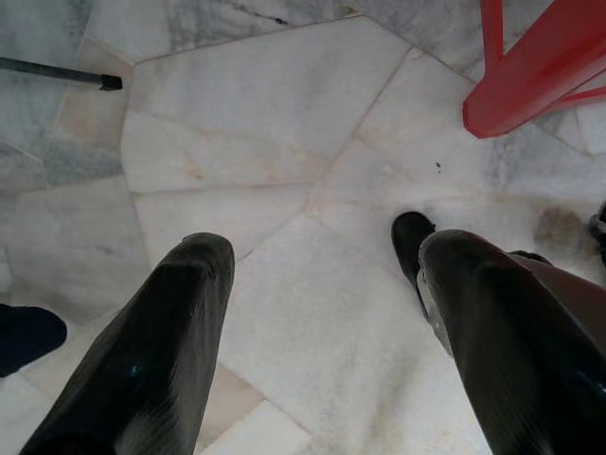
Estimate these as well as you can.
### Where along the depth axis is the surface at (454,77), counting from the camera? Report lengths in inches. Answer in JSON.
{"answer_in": 23.7}

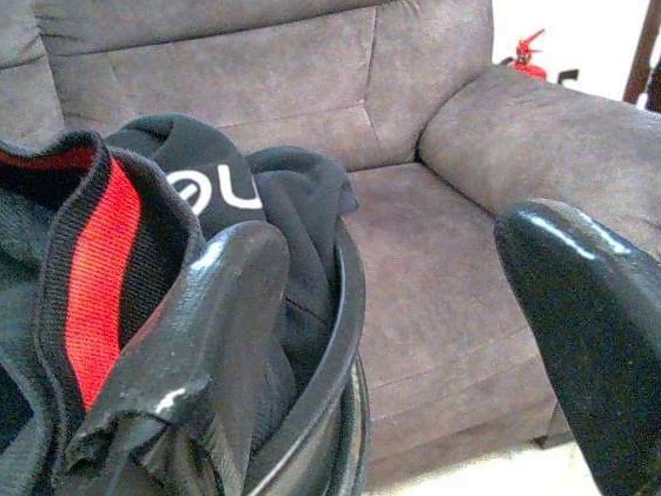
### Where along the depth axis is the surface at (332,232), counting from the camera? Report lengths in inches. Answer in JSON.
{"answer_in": 9.0}

